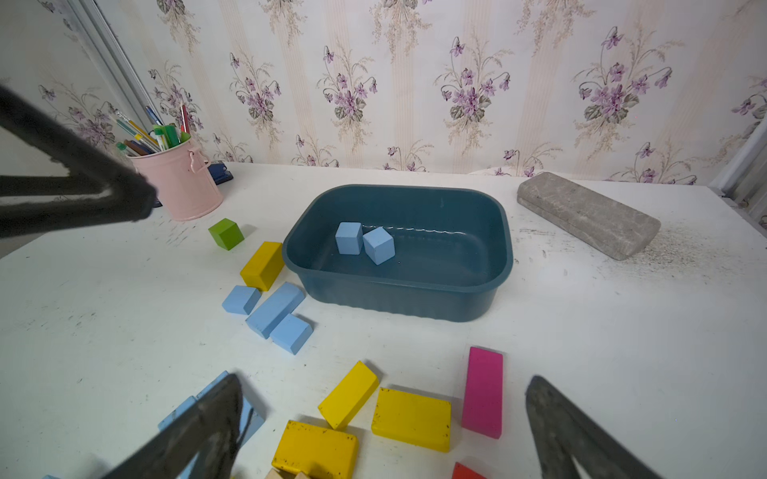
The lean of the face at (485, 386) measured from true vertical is 86 deg.
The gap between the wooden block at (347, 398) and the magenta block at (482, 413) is 2.9 inches.
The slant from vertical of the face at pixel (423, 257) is 87 deg.
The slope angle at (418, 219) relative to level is 60 deg.
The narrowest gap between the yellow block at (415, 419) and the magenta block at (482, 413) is 0.4 inches.
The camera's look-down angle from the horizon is 39 deg.
